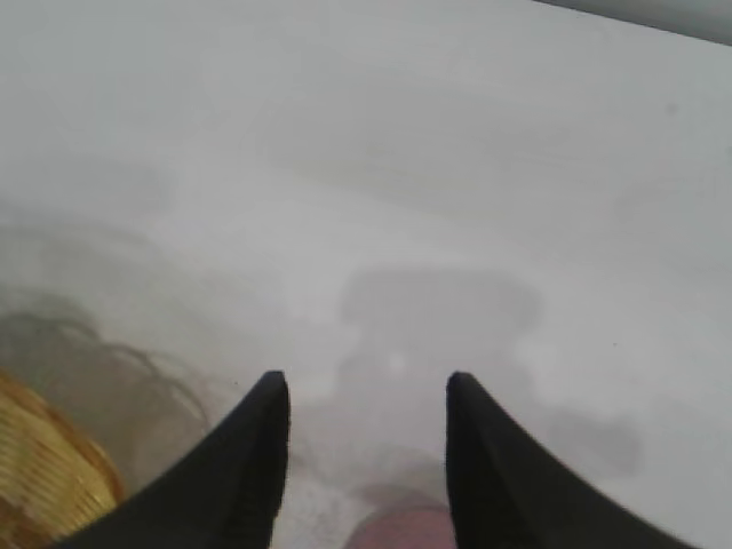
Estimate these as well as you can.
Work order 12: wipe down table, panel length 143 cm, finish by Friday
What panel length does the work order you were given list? 143 cm
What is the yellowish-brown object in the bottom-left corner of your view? A woven basket
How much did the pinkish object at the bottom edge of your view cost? I can't tell its price from the photo.
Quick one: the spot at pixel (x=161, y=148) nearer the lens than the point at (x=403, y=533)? No
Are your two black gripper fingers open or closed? They are open, with a gap between them.
